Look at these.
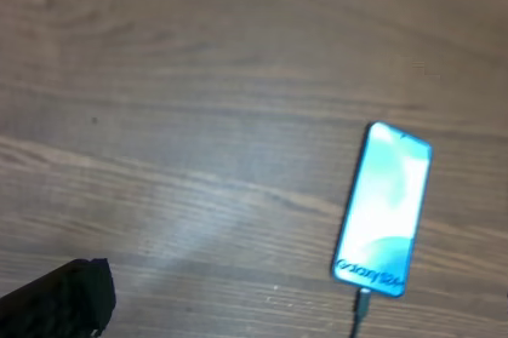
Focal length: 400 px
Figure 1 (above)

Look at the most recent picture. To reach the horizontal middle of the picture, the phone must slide left.
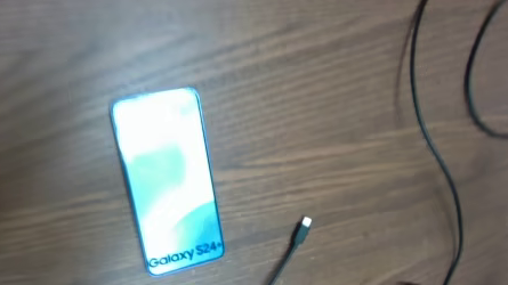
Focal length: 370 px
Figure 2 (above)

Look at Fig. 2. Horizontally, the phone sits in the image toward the left.
